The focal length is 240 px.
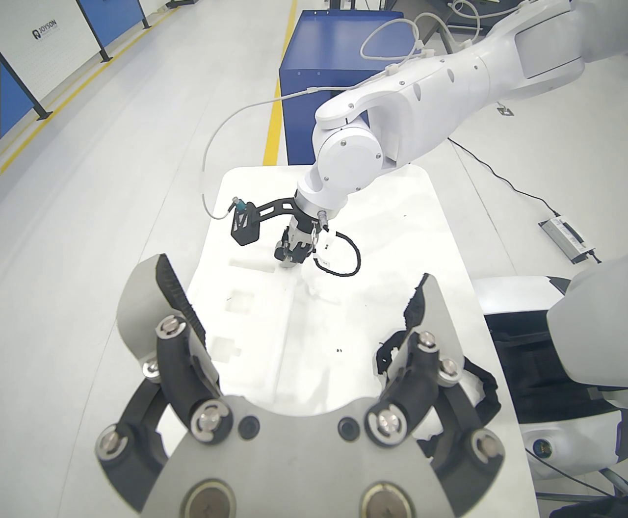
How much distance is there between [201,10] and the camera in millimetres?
3839

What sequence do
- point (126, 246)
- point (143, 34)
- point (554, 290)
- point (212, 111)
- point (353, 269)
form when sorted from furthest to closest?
point (143, 34), point (212, 111), point (126, 246), point (554, 290), point (353, 269)

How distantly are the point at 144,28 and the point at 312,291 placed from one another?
5.652 m

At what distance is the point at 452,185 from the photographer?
149.1cm

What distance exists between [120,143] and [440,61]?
2413 mm

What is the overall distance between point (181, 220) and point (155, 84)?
2089 mm

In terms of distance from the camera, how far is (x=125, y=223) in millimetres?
1403

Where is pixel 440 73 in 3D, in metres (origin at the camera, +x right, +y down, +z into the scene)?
(0.143, -0.194, 0.226)

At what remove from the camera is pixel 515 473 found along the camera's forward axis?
1.033ft

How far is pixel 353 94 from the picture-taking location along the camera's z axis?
0.827ft

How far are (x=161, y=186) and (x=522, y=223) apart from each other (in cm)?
227.8

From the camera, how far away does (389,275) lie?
506mm

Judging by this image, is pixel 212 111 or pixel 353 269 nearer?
pixel 353 269

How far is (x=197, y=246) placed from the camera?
1.301 m

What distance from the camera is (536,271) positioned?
1.160 meters

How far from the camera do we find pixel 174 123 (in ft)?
6.385

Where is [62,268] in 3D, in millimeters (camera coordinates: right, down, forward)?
(-1362, 28, 1262)

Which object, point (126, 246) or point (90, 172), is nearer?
point (126, 246)

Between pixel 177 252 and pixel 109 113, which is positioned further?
pixel 109 113

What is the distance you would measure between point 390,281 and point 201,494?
1.638ft

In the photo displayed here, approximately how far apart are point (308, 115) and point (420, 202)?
1.288 feet

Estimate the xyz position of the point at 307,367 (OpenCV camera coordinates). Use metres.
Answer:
(0.013, 0.186, 0.415)

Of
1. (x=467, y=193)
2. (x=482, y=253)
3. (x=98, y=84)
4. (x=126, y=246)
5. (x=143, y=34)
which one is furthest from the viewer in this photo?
(x=143, y=34)
